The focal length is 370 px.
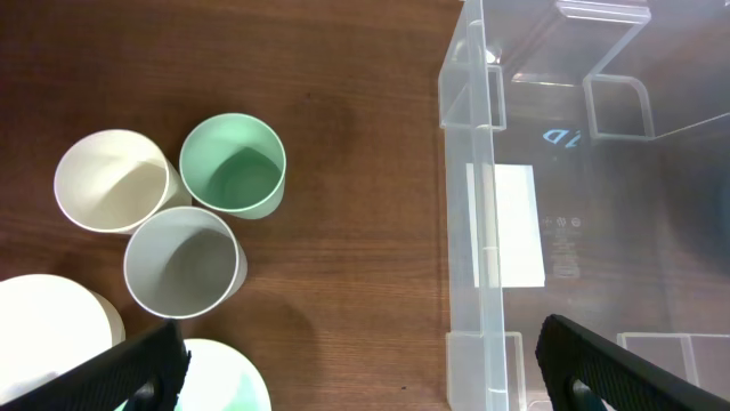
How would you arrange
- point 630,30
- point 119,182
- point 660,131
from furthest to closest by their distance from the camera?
point 660,131 → point 630,30 → point 119,182

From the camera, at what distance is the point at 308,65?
0.39 metres

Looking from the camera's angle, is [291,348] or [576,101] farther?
[576,101]

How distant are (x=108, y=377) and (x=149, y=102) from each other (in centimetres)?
36.9

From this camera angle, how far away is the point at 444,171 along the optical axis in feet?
1.25

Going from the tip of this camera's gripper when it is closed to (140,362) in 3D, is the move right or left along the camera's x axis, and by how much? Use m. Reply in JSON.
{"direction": "left", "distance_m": 0.046}

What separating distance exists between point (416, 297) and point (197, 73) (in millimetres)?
315

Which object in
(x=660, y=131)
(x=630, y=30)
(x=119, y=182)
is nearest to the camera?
(x=119, y=182)

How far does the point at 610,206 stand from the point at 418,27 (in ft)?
0.94

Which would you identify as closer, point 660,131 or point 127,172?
point 127,172

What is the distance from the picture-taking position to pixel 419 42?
16.30 inches

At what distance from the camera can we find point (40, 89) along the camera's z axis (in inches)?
14.13

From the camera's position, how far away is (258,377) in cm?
28.4

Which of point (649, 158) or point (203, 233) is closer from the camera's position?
point (203, 233)

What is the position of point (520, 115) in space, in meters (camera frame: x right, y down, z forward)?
(0.169, -0.099, 0.403)

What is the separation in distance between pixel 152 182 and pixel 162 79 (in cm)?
11.6

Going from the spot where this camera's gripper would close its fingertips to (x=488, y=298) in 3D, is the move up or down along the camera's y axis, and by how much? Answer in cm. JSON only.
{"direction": "down", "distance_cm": 2.1}

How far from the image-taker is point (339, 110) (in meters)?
0.39

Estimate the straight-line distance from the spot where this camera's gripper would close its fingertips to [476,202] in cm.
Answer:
16.5

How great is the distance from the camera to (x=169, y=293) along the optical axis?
0.939 feet

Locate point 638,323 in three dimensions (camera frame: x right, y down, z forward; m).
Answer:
(0.269, 0.115, 0.362)

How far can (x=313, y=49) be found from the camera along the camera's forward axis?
39.9 centimetres

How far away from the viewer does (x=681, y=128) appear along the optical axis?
0.38m

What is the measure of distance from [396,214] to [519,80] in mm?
211

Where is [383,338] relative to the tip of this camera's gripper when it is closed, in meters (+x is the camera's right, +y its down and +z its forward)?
(0.017, 0.086, 0.241)

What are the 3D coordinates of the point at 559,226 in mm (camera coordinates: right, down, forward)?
(197, 20, 377)

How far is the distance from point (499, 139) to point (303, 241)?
229 millimetres
